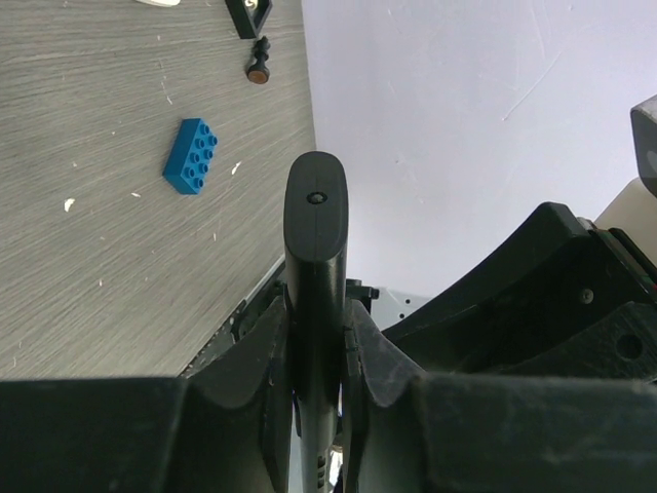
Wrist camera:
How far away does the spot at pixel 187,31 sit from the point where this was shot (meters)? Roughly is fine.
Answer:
Depth: 0.41 meters.
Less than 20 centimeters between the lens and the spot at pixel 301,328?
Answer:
Yes.
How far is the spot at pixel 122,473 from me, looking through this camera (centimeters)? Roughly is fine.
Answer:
It's roughly 3 centimeters from the lens.
